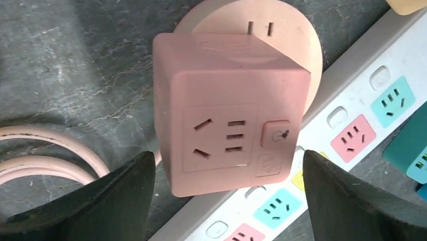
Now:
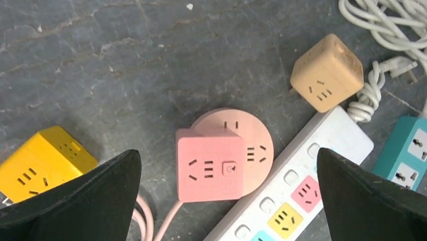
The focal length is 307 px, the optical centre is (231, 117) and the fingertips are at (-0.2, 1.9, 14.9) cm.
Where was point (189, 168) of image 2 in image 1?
[195, 136]
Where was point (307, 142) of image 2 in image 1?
[373, 65]
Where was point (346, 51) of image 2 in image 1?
out of view
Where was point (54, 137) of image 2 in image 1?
out of view
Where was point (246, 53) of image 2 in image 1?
out of view
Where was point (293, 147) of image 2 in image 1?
[349, 71]
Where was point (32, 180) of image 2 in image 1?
out of view
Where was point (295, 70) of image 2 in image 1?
out of view
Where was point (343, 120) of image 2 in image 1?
out of view
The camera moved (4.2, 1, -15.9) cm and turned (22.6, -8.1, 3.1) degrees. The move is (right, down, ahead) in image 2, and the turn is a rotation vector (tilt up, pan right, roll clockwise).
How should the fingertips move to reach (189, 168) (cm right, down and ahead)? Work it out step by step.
In image 1: (195, 136)
Lens distortion: small
Without the rotation = (195, 136) rotated by (-22.6, 8.1, -3.1) degrees = (242, 268)
Shift in y = 268 - 168 = 100 px
Pixels from centre = 268 - 117 = 151 px
Depth = (focal length · move down - pixels from centre · move ahead) / shift = (307 · 1 - 151 · (-15.9)) / 100 = (307 - (-2400.9)) / 100 = 2707.9 / 100 = 27.1 cm
Right of the camera = (x - centre x) · depth / focal length = (189 - 231) · 27.1 / 307 = -3.7 cm
Down from the camera = (y - centre y) · depth / focal length = (168 - 117) · 27.1 / 307 = 4.5 cm
Offset = (right, down, depth) - fingertips = (-3.7, 4.5, 27.1) - (-0.2, 1.9, 14.9) = (-3.5, 2.6, 12.2) cm
Between the fingers? no
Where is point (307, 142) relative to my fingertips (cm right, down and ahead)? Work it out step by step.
In image 1: (373, 65)
Lens distortion: small
Without the rotation = (373, 65) rotated by (-22.6, 8.1, -3.1) degrees = (431, 179)
Shift in x = 431 - 307 = 124 px
Pixels from centre = 431 - 231 = 200 px
Depth = (focal length · move right - pixels from centre · move ahead) / shift = (307 · 4.2 - 200 · (-15.9)) / 124 = (1289.4 - (-3180)) / 124 = 4469.4 / 124 = 36.0 cm
Right of the camera = (x - centre x) · depth / focal length = (307 - 231) · 36.0 / 307 = 8.9 cm
Down from the camera = (y - centre y) · depth / focal length = (142 - 117) · 36.0 / 307 = 2.9 cm
Offset = (right, down, depth) - fingertips = (8.9, 2.9, 36.0) - (-0.2, 1.9, 14.9) = (9.1, 1.0, 21.1) cm
Between the fingers? no
